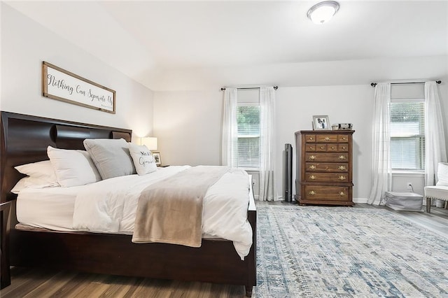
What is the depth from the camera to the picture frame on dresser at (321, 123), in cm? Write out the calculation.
Edge pixels: (312, 122), (329, 122)
Physical span parallel to the image plane ~ 34.1 cm
Span in the image = 329 - 312 = 17 px
Focal length ~ 210 px
Depth = focal length * physical span / span in the image = 210 * 34.1 / 17 = 421.2 cm
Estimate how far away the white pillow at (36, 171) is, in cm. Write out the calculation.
Edge pixels: (14, 168), (53, 168)
Physical span parallel to the image plane ~ 33.5 cm
Span in the image = 53 - 14 = 39 px
Depth = focal length * physical span / span in the image = 210 * 33.5 / 39 = 180.4 cm
